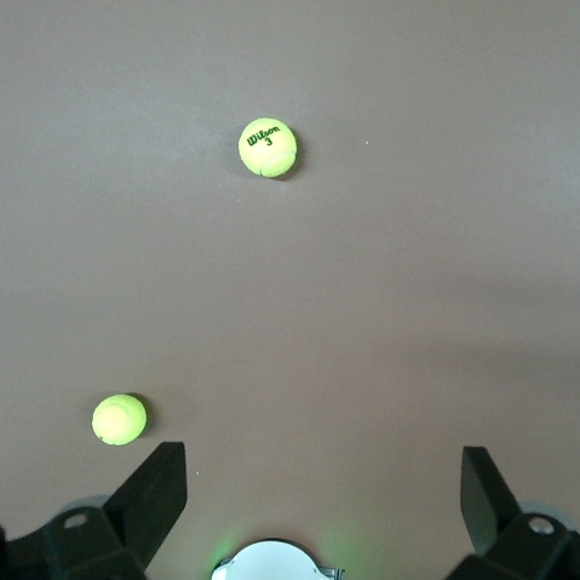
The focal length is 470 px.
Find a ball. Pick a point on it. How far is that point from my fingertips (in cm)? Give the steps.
Where the fingertips would meet: pixel (324, 473), depth ~ 16.4 cm
Ball: pixel (268, 142), depth ~ 54.5 cm
Forward = object depth - fingertip depth = 54.5 - 16.4 = 38.1 cm
Right of the fingertips ~ -8.9 cm
Down from the fingertips ~ -24.1 cm
Distance = sqrt(forward**2 + right**2 + down**2) = sqrt(38.1**2 + (-8.9)**2 + (-24.1)**2) = 46.0 cm
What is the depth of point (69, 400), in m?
0.678
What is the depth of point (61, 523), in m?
0.103
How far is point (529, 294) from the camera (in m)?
0.641
